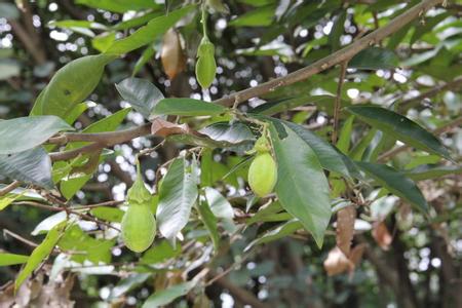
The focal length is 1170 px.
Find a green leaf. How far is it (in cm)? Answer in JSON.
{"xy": [301, 183], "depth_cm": 97.7}
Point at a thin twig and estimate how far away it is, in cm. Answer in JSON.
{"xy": [338, 101], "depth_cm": 122.3}
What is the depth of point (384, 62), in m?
1.352
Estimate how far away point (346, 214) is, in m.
1.434
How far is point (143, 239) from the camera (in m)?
1.007
